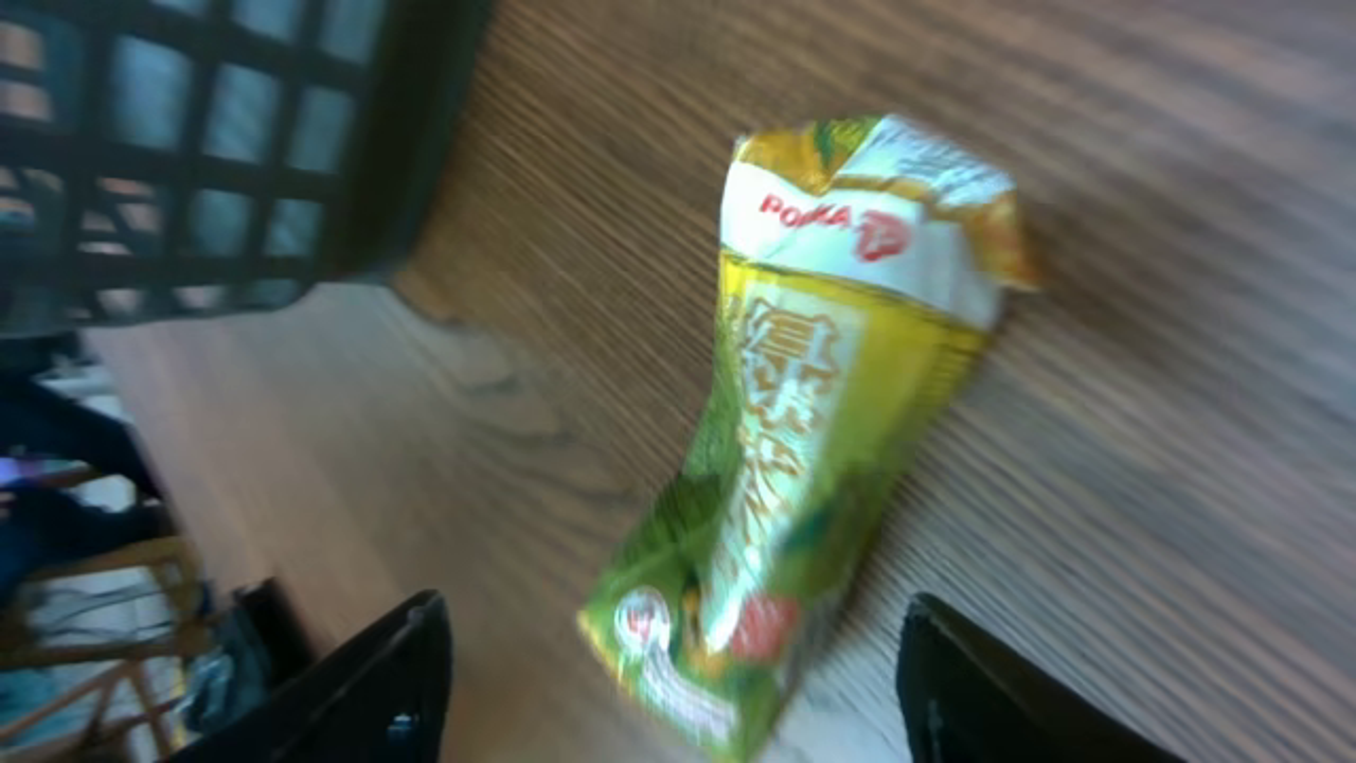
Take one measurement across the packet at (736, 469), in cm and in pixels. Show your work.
Real span ≈ 14.0 cm
Opposite edges: (615, 677), (932, 135)
Span in pixels = √((932 - 615)² + (677 - 135)²) = 628 px
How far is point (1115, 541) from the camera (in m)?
0.14
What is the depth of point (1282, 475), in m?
0.12
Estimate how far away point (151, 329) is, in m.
0.46
